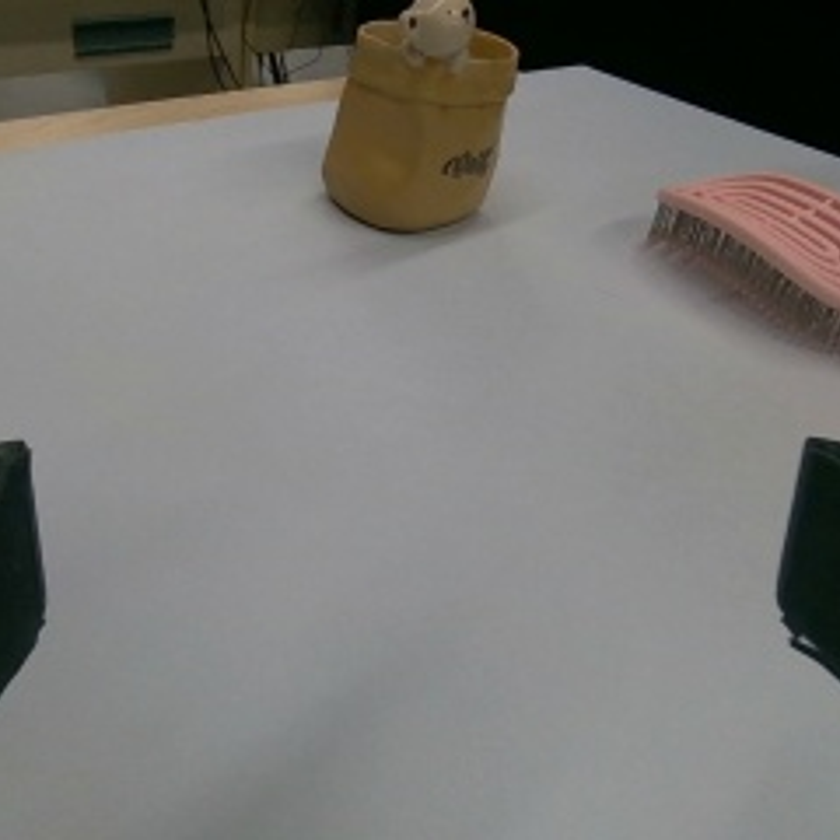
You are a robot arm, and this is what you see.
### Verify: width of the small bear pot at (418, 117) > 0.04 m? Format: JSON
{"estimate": true}

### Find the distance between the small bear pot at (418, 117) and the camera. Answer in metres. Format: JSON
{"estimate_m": 0.325}

